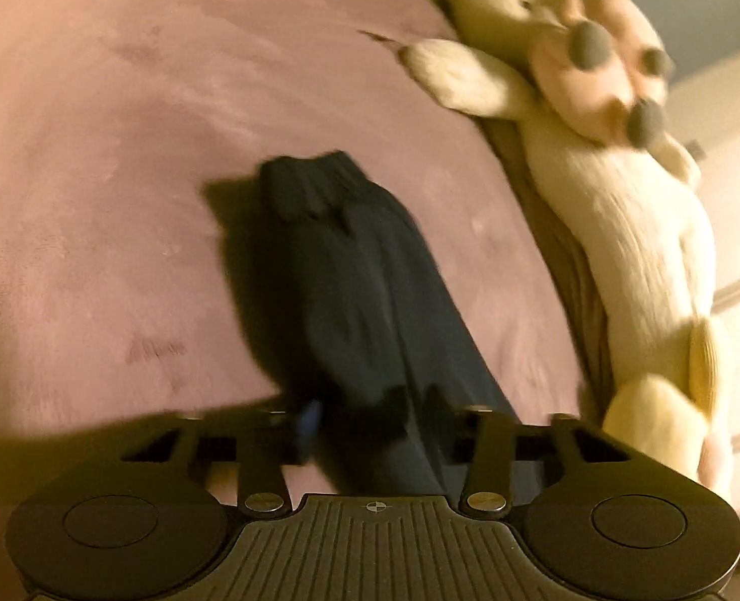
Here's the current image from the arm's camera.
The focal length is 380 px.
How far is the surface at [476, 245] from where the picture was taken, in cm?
Roughly 36.4 cm
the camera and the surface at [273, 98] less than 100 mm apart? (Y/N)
N
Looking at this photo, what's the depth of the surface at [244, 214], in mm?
Roughly 165 mm
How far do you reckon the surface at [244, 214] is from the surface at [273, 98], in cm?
Roughly 10.5 cm
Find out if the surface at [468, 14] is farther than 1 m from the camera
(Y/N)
N
